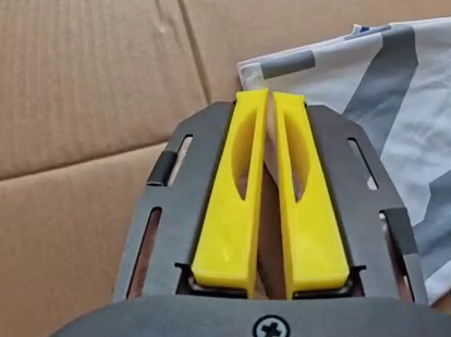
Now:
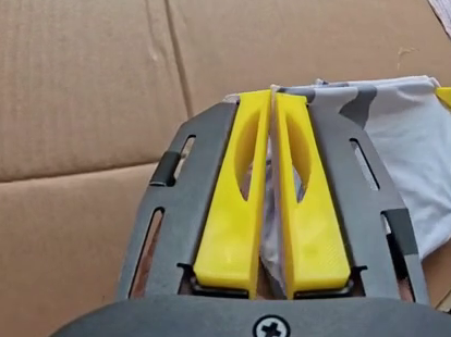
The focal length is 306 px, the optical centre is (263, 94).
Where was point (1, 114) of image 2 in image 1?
[13, 113]
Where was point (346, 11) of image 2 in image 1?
out of view
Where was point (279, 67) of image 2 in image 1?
[309, 18]
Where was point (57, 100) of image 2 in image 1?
[63, 91]
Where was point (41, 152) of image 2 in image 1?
[50, 144]
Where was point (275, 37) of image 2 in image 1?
out of view
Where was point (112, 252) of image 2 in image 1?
[122, 241]
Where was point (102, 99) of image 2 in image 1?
[108, 82]
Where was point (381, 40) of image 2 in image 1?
out of view
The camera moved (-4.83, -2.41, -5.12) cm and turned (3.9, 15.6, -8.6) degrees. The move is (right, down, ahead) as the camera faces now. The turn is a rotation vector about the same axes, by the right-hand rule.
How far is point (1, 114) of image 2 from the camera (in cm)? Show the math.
Match in image 1: (13, 113)
Lens distortion: too large to triangulate
Depth by eye: about 19.4 cm
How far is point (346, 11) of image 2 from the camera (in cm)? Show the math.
Match in image 1: out of view, so can't triangulate
Depth by eye: about 53.7 cm
